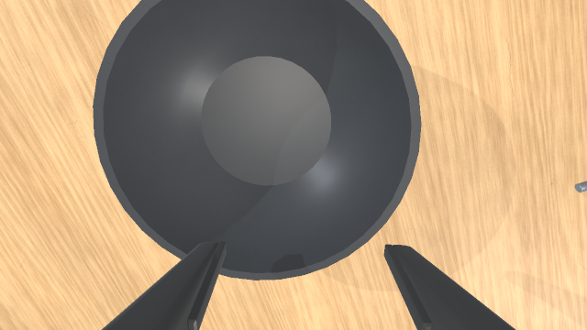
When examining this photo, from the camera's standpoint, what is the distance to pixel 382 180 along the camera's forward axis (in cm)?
11.1

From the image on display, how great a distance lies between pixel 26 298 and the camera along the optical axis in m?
0.158

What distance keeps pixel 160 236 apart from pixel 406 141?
8.7cm

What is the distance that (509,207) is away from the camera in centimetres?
14.4

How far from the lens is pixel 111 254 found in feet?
0.495

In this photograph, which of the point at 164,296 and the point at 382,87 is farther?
the point at 382,87

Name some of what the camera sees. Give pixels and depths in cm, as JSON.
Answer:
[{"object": "bowl", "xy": [258, 128], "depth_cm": 12.9}]

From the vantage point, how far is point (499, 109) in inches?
5.16

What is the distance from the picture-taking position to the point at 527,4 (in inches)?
4.70

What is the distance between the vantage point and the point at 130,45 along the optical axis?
0.092 m

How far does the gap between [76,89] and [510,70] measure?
0.175m

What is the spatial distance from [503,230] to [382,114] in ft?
0.298

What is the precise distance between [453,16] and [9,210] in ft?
0.677

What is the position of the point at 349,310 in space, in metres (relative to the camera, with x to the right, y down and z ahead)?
(0.029, 0.074, 0.161)

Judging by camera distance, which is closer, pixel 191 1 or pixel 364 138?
pixel 191 1

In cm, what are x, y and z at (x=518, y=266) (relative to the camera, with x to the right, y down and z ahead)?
(10.9, 4.9, 15.4)

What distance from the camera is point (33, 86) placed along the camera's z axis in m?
0.128

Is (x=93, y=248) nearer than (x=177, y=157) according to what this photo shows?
No
